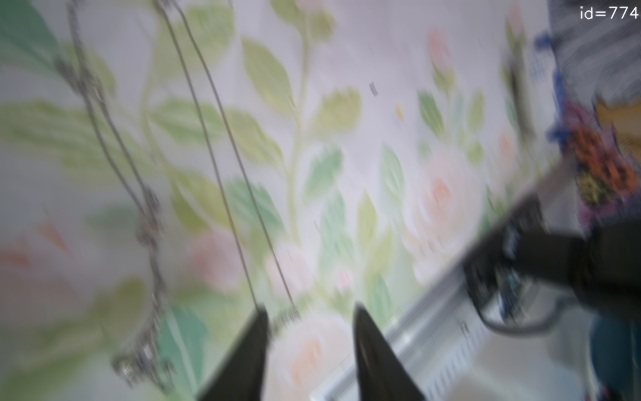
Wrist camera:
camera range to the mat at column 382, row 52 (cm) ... 19.5
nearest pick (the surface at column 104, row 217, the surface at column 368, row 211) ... surface at column 104, row 217
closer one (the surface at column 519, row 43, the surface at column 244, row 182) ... surface at column 244, row 182
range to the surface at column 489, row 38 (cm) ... 27.7
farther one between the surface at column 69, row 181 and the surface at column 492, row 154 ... surface at column 492, row 154
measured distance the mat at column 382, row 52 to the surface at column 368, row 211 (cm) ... 13.0
